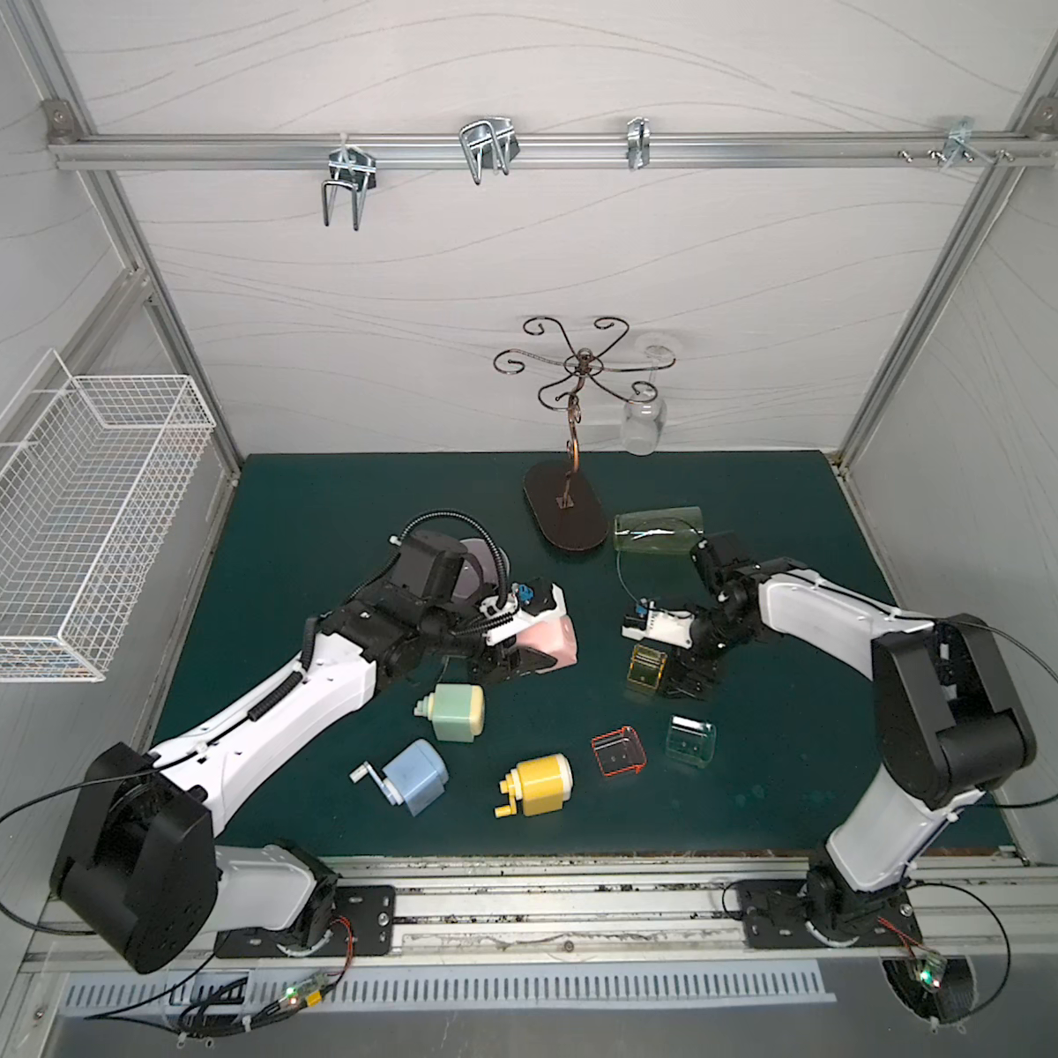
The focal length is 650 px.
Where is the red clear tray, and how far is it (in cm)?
(620, 751), 87.9 cm
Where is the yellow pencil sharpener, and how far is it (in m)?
(536, 785), 0.774 m
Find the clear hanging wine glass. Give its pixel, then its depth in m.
(644, 417), 1.006 m
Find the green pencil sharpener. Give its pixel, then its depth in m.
(456, 711), 0.840 m
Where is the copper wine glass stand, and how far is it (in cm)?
(565, 497), 114.2 cm
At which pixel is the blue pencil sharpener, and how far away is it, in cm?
(418, 776), 78.4 cm
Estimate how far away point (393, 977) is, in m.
0.72
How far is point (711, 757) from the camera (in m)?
0.85
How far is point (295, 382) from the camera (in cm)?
110.9
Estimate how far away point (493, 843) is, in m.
0.81
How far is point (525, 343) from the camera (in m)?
0.97
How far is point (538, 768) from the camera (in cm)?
78.1
